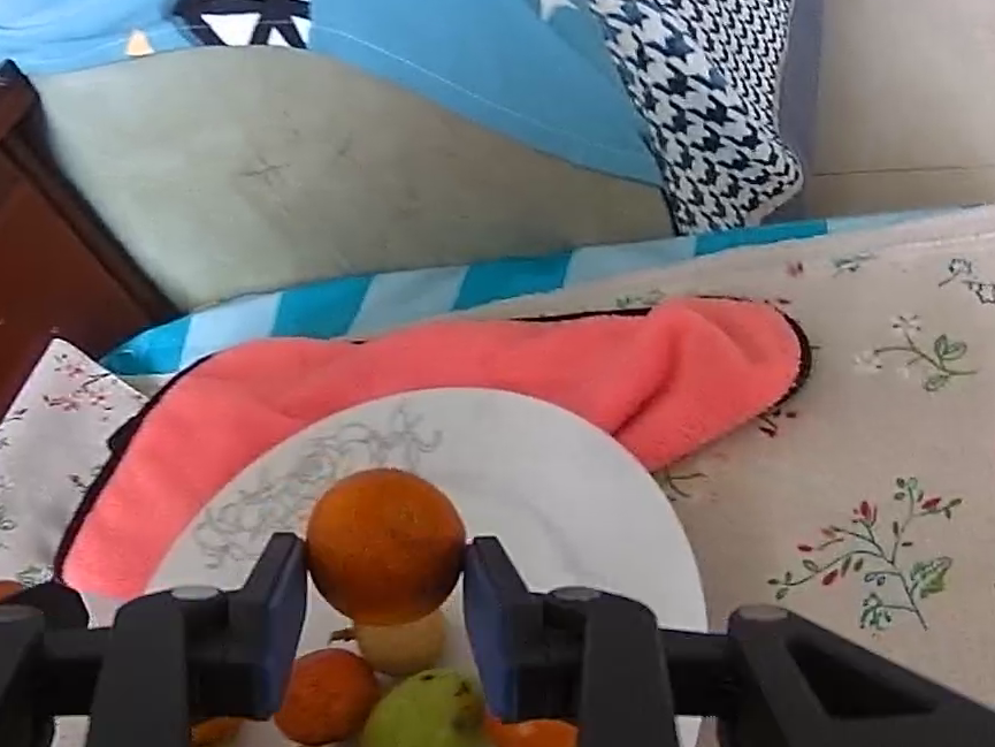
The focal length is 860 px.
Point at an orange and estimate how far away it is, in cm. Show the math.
Position in the image: (388, 538)
Edge pixels: (386, 469), (386, 625)
Span in pixels = 625 − 469 = 156 px
Physical span ≈ 2.6 cm
Depth = focal length × physical span / span in pixels = 860 × 2.6 / 156 = 14.3 cm
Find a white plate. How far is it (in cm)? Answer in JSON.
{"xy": [541, 481], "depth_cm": 25.8}
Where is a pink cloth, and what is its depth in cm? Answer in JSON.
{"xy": [688, 372], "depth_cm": 26.0}
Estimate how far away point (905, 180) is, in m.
0.712
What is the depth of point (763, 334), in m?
0.257
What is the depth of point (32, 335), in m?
0.461
